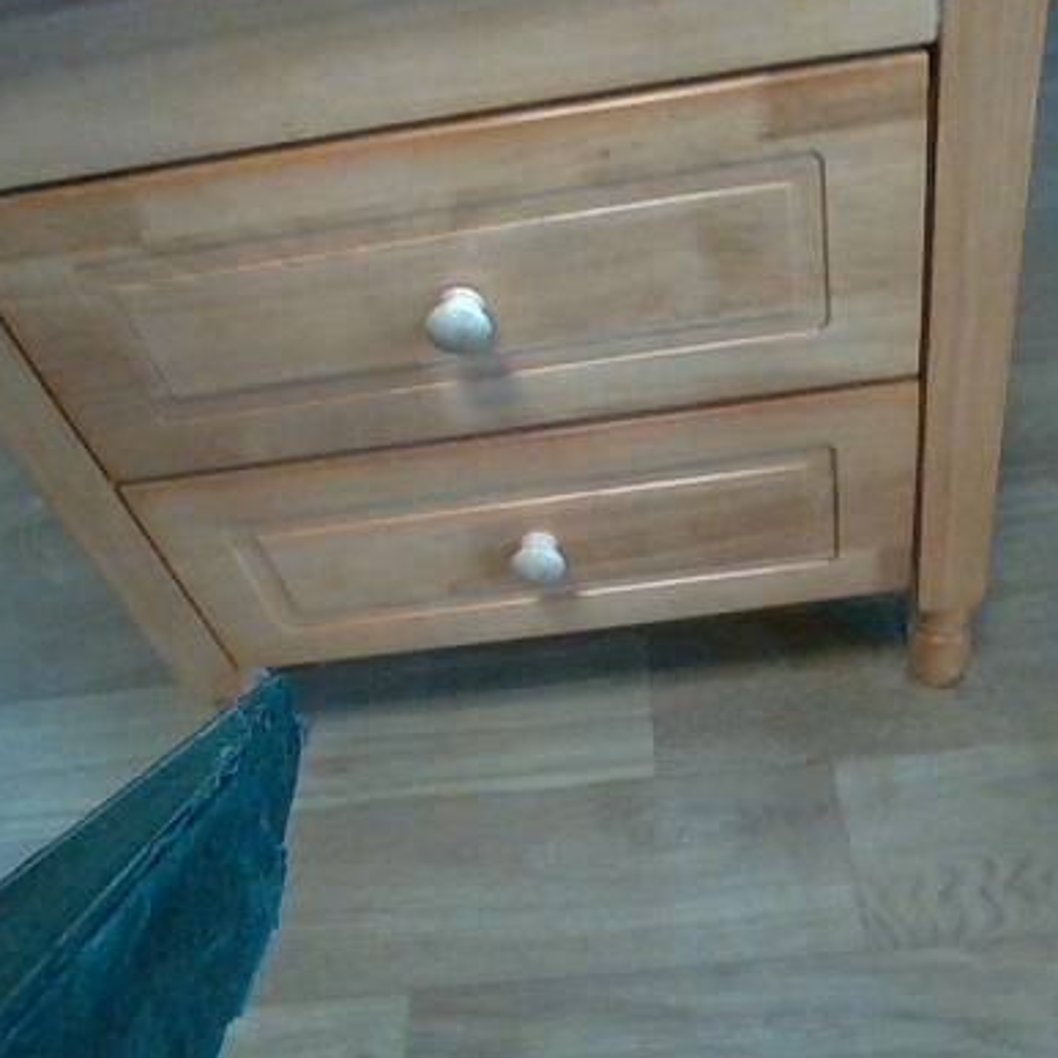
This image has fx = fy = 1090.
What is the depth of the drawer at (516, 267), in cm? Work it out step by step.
True span ≈ 37.0 cm
Edges: (14, 335), (922, 213)
Span in pixels = √((922 − 14)² + (335 − 213)²) = 916 px
Depth = focal length × true span / span in pixels = 1090 × 37.0 / 916 = 44.0 cm
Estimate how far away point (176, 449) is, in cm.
49.2
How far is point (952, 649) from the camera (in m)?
0.627
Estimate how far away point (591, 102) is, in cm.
38.7
